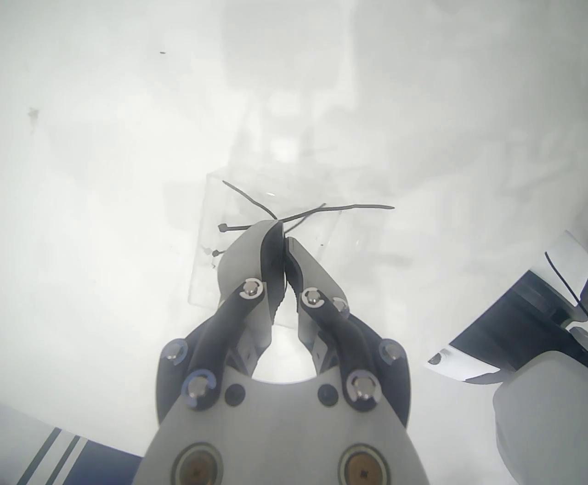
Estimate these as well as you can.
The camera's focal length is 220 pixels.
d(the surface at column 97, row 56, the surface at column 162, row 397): 193 mm
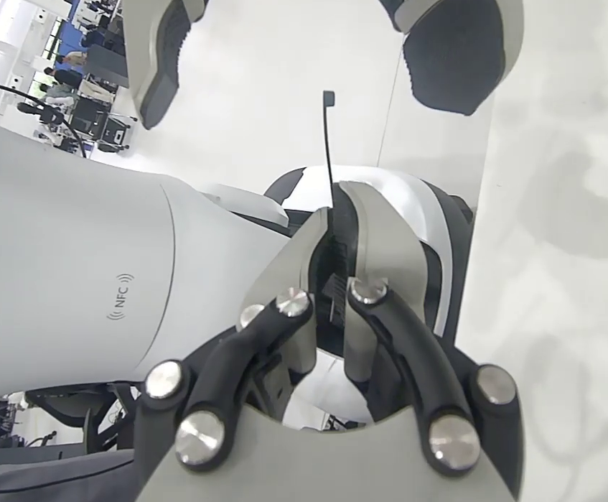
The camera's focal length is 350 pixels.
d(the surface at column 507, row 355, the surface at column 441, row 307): 490 mm
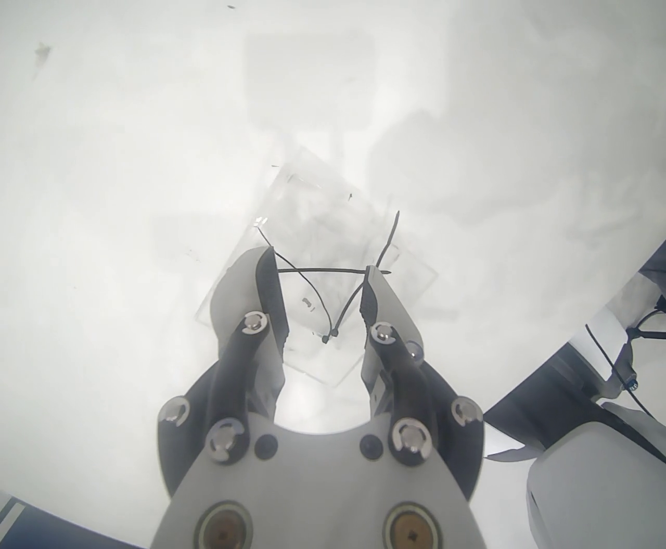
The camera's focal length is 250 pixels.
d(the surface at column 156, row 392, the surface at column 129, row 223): 144 mm
